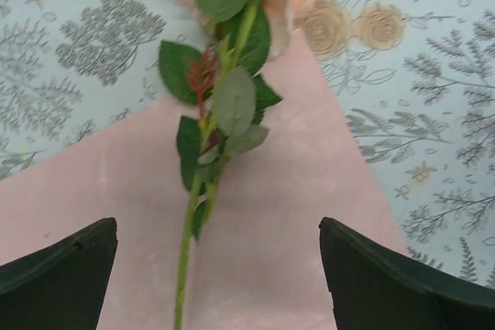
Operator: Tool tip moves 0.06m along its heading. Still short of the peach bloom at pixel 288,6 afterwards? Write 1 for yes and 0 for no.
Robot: 1
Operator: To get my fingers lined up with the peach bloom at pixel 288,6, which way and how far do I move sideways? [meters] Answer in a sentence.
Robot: The left/right displacement of the peach bloom at pixel 288,6 relative to the tool tip is 0.038m to the right.
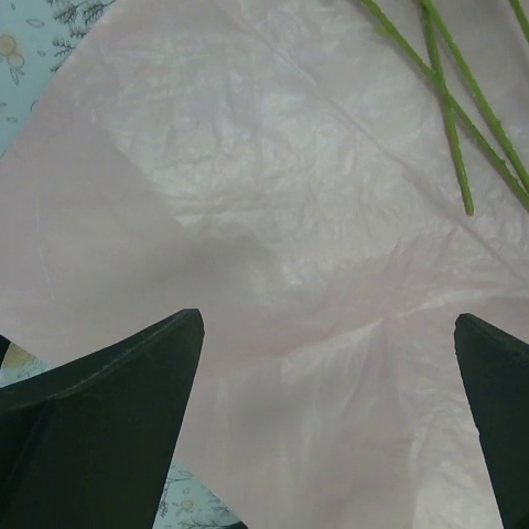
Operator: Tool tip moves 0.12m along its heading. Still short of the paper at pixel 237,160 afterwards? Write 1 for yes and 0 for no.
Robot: 1
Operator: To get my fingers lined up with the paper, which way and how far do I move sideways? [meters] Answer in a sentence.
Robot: The left/right displacement of the paper relative to the tool tip is 0.064m to the left.
